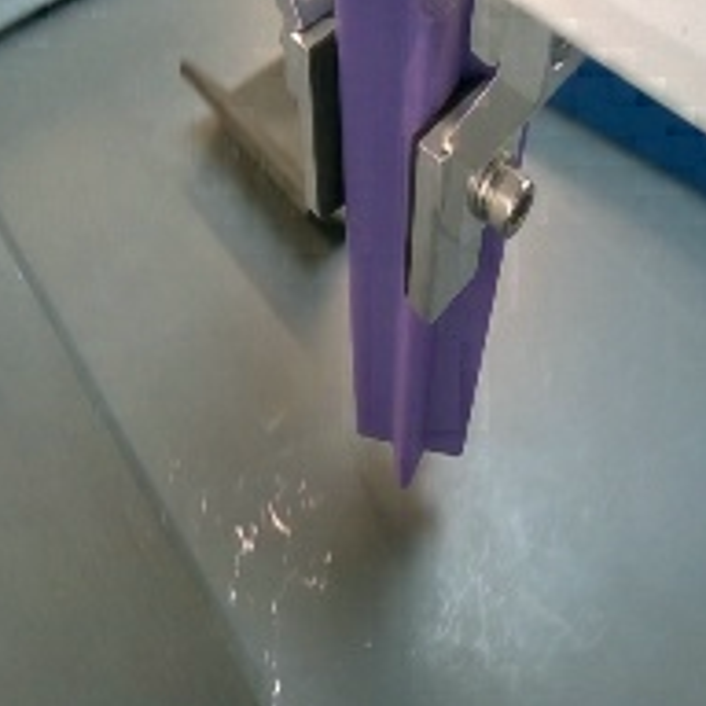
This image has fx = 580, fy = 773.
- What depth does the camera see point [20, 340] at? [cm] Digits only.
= 26.8
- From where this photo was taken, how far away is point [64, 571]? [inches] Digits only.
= 8.0
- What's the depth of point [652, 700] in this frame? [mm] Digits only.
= 219
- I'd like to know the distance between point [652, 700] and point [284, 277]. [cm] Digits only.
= 22.1
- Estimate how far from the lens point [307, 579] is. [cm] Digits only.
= 24.3
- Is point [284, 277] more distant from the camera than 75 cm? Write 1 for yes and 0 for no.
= 0
